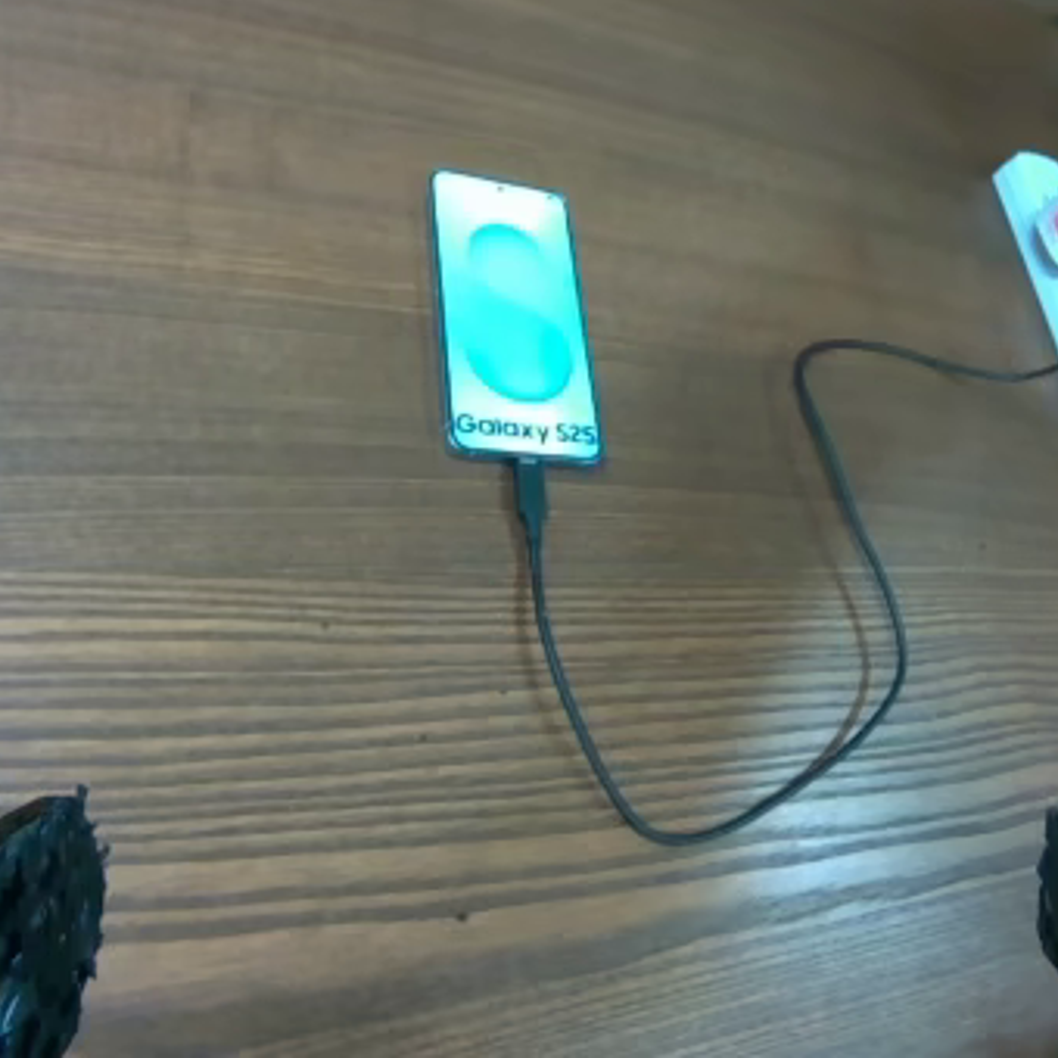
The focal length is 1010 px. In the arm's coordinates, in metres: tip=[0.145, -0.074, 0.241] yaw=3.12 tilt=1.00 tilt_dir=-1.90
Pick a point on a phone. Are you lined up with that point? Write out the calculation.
Phone: pixel (521, 415)
Going straight down, the gripper lands at: (216, 964)
Error right in the image ~ 0.087 m
Error up in the image ~ 0.215 m
Image right, in the arm's axes = (cos(yaw), sin(yaw)) = (cos(3.12), sin(3.12)) = (-1.000, 0.022)
Image up, in the arm's axes = (-sin(yaw), cos(yaw)) = (-0.022, -1.000)
Move = error right * image right + error up * image up = 0.087 * (-1.000, 0.022) + 0.215 * (-0.022, -1.000) = (-0.092, -0.213) m
Goal = tip + move = (0.145, -0.074) + (-0.092, -0.213) = (0.053, -0.287) m
Distance to move = sqrt((-0.092)**2 + (-0.213)**2) = 0.232 m
Lined up (within 0.02 m)? 0.232 >= 0.02, so no
